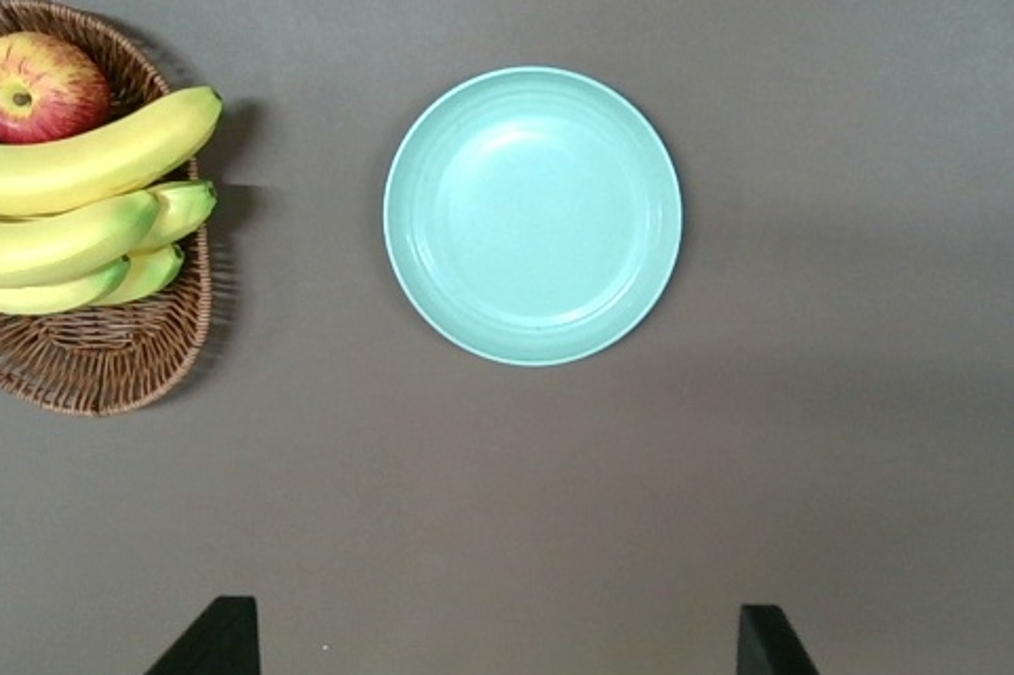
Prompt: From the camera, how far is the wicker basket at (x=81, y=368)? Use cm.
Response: 59.5 centimetres

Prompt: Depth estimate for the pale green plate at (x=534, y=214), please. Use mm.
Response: 562 millimetres

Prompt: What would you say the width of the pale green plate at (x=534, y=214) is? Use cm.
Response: 19.8 centimetres

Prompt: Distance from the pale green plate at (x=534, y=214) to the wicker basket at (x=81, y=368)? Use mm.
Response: 352 millimetres

